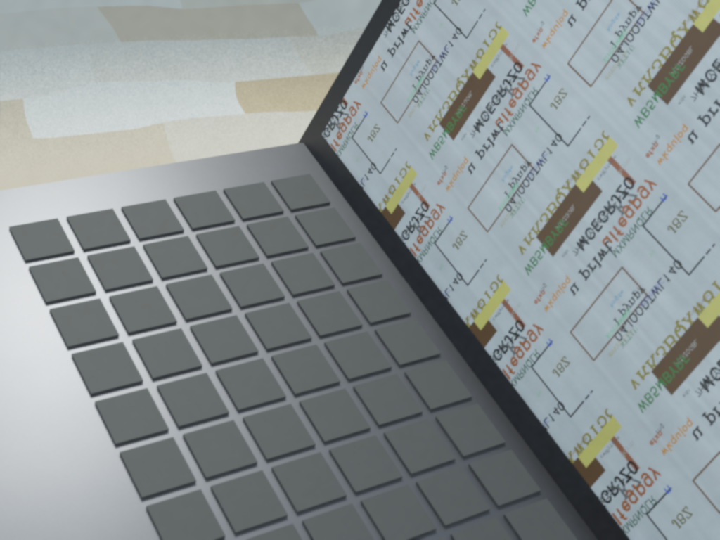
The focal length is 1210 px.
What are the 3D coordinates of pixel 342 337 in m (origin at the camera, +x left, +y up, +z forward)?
(0.006, -0.022, 0.385)

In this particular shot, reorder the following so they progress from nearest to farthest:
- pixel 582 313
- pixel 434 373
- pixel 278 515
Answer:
pixel 278 515 → pixel 582 313 → pixel 434 373

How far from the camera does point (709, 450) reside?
0.33m

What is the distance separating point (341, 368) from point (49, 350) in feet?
0.29

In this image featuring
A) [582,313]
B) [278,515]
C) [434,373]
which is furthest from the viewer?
[434,373]

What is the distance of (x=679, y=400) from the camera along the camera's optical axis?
333 mm

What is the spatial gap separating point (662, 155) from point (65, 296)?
18.3 cm

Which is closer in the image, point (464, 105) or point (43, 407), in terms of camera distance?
point (43, 407)

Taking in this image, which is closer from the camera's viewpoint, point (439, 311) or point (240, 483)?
point (240, 483)

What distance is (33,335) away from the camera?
35.8 cm

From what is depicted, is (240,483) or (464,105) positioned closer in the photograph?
(240,483)

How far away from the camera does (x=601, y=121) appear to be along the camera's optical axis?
356 mm

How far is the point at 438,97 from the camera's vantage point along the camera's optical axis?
15.95 inches

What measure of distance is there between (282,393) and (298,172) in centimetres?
10.8

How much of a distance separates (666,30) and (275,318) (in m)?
0.15

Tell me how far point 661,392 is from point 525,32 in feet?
0.40

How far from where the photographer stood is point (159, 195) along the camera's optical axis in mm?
416

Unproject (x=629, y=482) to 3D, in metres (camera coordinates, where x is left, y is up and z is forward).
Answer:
(-0.077, -0.060, 0.344)

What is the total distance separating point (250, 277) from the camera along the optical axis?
1.297ft

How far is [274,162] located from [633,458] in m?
0.17

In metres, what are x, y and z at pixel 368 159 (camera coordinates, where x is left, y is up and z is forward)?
(-0.003, 0.039, 0.429)

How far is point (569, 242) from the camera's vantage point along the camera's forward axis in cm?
36.3

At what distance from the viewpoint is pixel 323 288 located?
401 mm
